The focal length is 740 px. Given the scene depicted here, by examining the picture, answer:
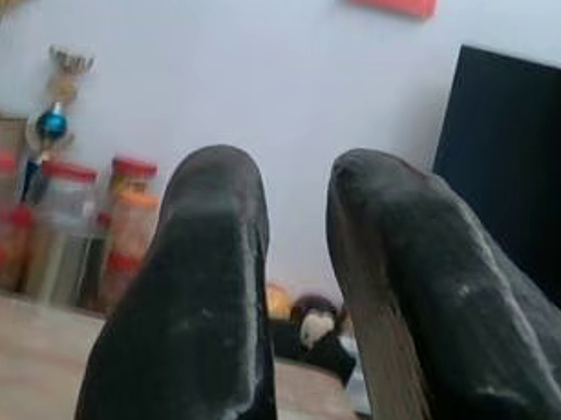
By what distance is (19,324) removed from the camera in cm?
80.9

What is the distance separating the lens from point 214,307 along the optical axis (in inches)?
2.55

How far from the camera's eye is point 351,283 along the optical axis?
90 mm

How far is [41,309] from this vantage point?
0.867 meters

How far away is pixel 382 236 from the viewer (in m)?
0.077
